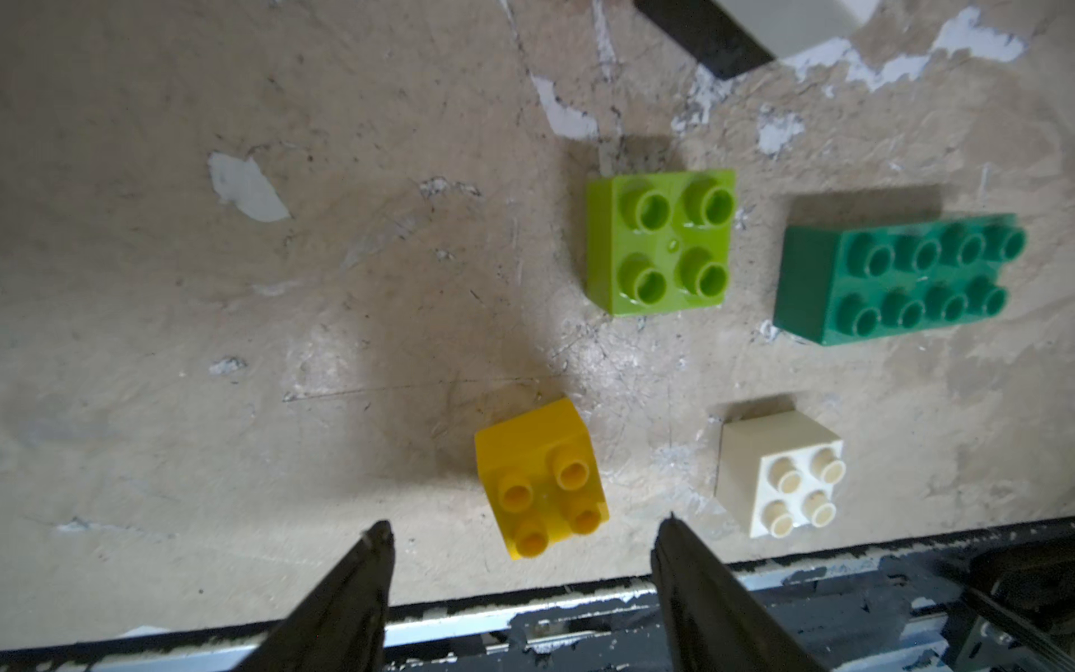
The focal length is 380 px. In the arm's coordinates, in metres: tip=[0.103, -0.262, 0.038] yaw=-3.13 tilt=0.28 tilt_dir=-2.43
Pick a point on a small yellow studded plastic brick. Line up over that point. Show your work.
Small yellow studded plastic brick: pixel (541, 478)
Where the gripper would land: (526, 512)
Gap right in the image: about 0.005 m
Gap up in the image: about 0.009 m
Image right, in the arm's axes = (cos(yaw), sin(yaw)) = (cos(-3.13), sin(-3.13)) = (-1.000, -0.012)
Image up, in the arm's axes = (-sin(yaw), cos(yaw)) = (0.012, -1.000)
Move = gap right * image right + gap up * image up = 0.005 * (-1.000, -0.012) + 0.009 * (0.012, -1.000) = (-0.005, -0.009) m
Target = tip + move = (0.103, -0.262) + (-0.005, -0.009) = (0.098, -0.271) m
Length of the move = sqrt((-0.005)^2 + (-0.009)^2) = 0.010 m
Already lined up (within 0.02 m)? 0.010 < 0.02, so yes
